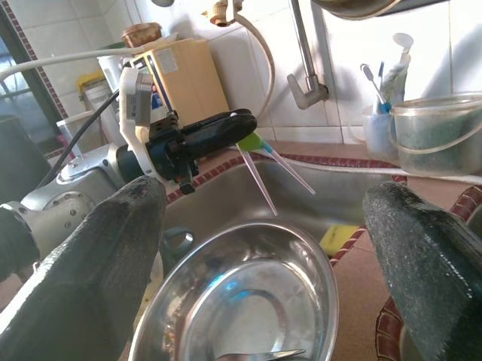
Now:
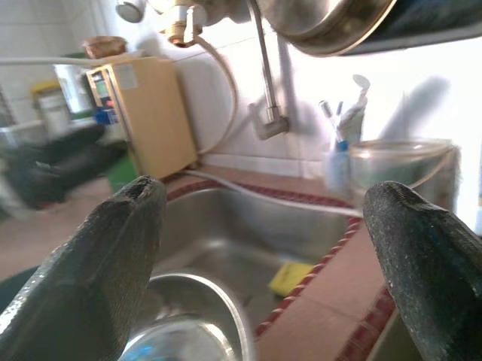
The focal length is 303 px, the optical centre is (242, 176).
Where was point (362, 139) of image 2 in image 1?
[405, 99]
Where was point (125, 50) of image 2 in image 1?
[161, 35]
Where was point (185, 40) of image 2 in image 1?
[227, 20]
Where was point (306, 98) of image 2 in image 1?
[345, 63]
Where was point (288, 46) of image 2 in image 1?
[324, 12]
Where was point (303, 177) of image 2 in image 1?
[344, 143]
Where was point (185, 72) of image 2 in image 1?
[220, 50]
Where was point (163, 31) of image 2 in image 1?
[205, 13]
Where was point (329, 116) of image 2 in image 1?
[371, 79]
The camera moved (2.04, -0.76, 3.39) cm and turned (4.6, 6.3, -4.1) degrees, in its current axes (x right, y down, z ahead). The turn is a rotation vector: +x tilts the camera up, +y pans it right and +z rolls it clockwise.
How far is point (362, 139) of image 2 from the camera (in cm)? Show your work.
Same point in image 1: (405, 99)
Lens distortion: small
Corrected for the turn = (405, 99) rotated by (-4.6, -6.3, 4.1) degrees = (366, 137)
Disparity in x = 366 - 362 = 4 px, too small to triangulate
Estimated depth ≈ 49.0 cm
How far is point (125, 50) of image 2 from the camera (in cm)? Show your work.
Same point in image 1: (161, 35)
Lens distortion: small
Corrected for the turn = (161, 35) rotated by (-4.6, -6.3, 4.1) degrees = (137, 53)
Disparity in x = 137 - 125 = 12 px
Pixels from centre = 137 - 242 = -105 px
Depth = (focal length * move right - pixels from centre * move ahead) / disparity = (303 * 2.04 - (-105) * 3.39) / 12 = (618.12 - (-355.95)) / 12 = 974.07 / 12 = 81.2 cm
